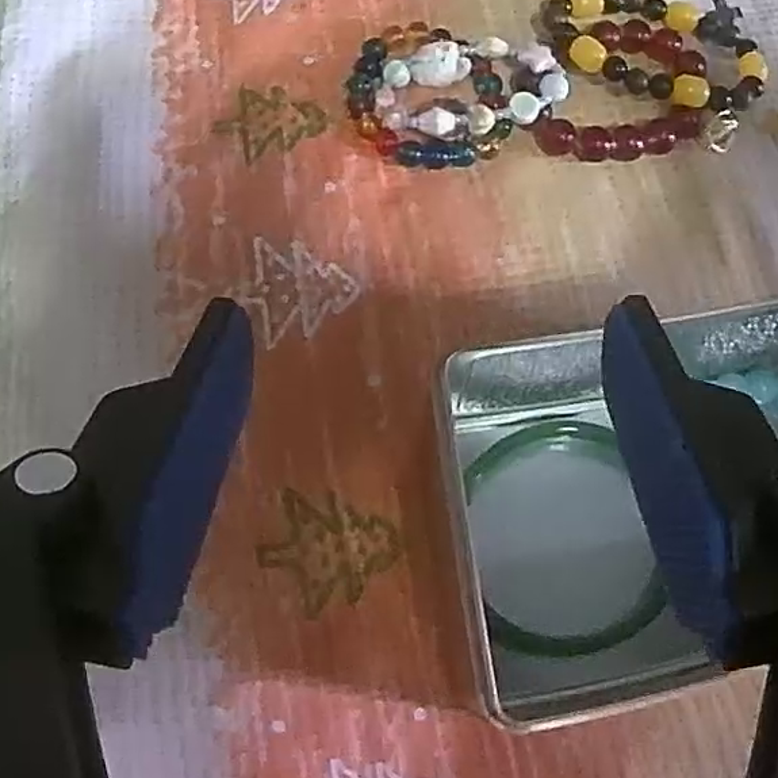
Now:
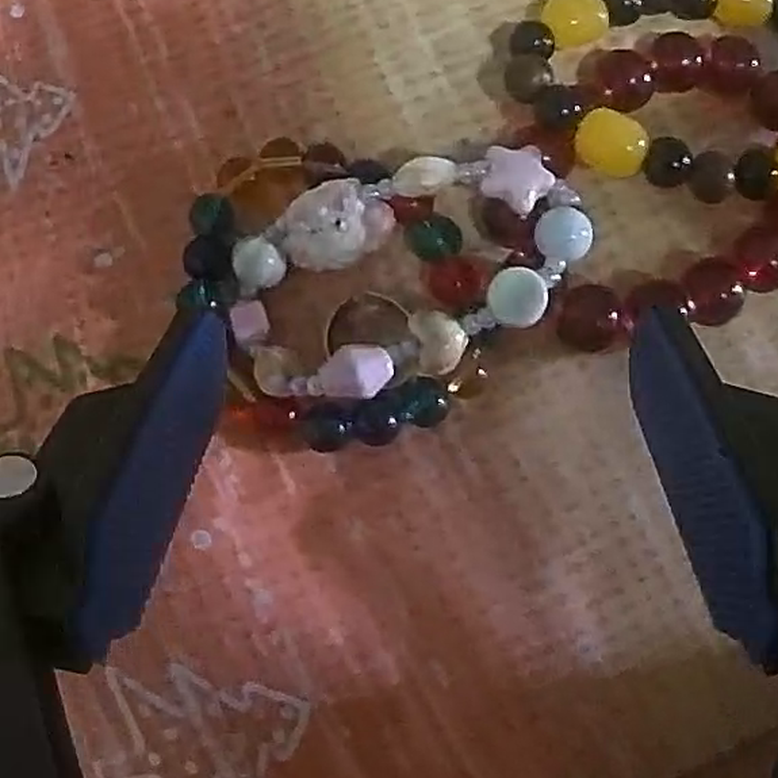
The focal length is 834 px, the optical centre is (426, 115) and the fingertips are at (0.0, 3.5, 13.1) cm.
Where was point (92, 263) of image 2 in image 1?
[302, 60]
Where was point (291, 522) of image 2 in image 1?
[379, 196]
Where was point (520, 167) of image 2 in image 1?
[539, 52]
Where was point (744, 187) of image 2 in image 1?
[653, 90]
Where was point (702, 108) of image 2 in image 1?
[643, 57]
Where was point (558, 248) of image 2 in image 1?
[549, 91]
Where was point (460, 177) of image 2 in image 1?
[509, 52]
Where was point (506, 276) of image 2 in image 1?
[520, 94]
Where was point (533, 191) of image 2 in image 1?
[543, 64]
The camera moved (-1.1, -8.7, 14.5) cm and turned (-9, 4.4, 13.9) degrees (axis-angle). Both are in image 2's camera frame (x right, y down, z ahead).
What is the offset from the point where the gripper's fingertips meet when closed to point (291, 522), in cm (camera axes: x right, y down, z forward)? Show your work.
Match in image 1: (379, 196)
Lens distortion: too large to triangulate
Depth by eye ≈ 13.8 cm
Right of the camera ≈ -2.5 cm
Down from the camera ≈ 7.5 cm
Offset = (right, down, depth) − fingertips = (-2.5, 7.5, 13.8) − (0.0, 3.5, 13.1) = (-2.5, 4.0, 0.7) cm
Would the fingertips close on that exact spot? no
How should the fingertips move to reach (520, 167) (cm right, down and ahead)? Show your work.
Match in image 1: (539, 52)
Lens distortion: small
Without the rotation = (539, 52) rotated by (9, -4.4, -13.9) degrees = (442, -99)
Parallax in y = -99 − 167 = -266 px
Pixels from centre = -99 − 115 = -214 px
Depth = (focal length × move down − pixels from centre × move ahead) / parallax = (834 × (-8.7) − (-214) × 14.5) / (-266) = (-7255.8 − (-3103)) / (-266) = -4152.8 / (-266) = 15.6 cm
Right of the camera = (x − centre x) × depth / focal length = (520 − 426) × 15.6 / 834 = 1.8 cm
Down from the camera = (y − centre y) × depth / focal length = (167 − 115) × 15.6 / 834 = 1.0 cm
Offset = (right, down, depth) − fingertips = (1.8, 1.0, 15.6) − (0.0, 3.5, 13.1) = (1.8, -2.5, 2.5) cm
Would the fingertips close on that exact spot? no
